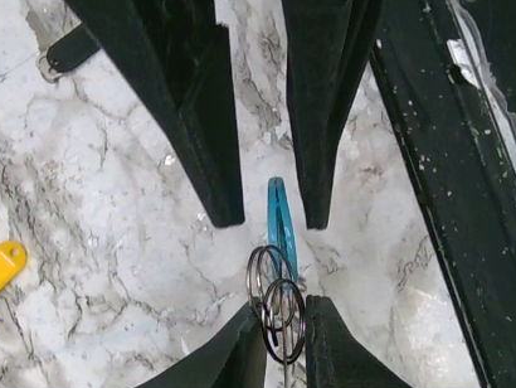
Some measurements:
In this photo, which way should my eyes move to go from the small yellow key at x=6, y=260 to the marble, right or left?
right
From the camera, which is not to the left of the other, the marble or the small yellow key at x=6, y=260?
the marble
